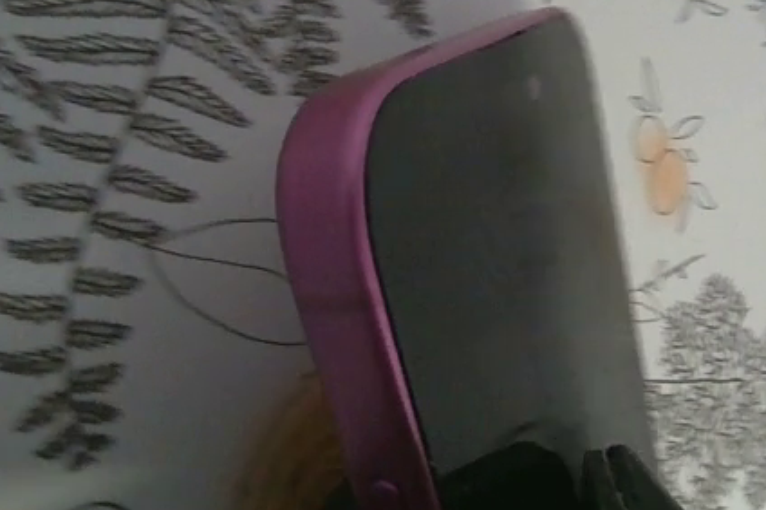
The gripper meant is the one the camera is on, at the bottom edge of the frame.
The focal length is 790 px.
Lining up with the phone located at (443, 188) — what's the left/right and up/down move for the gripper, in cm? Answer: 0.6 cm to the left, then 4.0 cm up
